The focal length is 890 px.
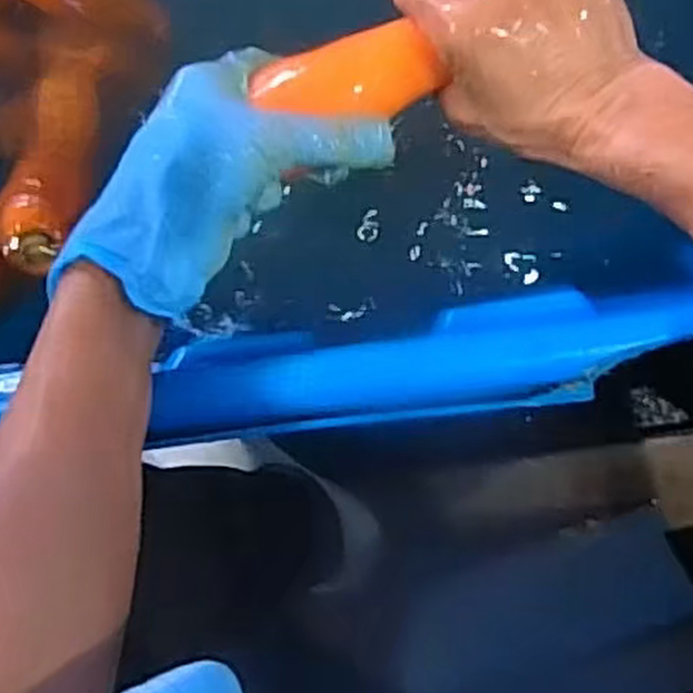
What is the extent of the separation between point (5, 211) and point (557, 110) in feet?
0.89

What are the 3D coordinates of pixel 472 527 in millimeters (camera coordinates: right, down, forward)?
(98, 133, 725)

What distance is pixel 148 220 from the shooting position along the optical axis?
31.9 cm

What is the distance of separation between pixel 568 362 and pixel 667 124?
9.7 cm

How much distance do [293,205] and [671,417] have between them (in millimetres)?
422

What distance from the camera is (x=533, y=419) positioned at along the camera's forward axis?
0.73 m

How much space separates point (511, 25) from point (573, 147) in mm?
54

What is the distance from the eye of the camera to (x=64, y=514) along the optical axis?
29.8 centimetres

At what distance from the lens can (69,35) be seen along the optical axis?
0.44 m

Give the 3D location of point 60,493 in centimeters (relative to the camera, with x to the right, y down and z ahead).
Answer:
(-9.3, 4.5, 29.9)

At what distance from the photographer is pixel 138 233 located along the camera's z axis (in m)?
0.32

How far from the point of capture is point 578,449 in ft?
2.38

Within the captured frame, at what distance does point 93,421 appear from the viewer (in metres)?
0.31

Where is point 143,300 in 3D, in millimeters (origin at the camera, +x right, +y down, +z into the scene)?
(-72, -19, 315)

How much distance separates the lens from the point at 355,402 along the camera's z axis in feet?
1.20

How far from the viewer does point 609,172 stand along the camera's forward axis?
0.34 metres

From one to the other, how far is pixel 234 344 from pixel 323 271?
0.184ft

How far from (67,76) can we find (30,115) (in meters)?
0.03
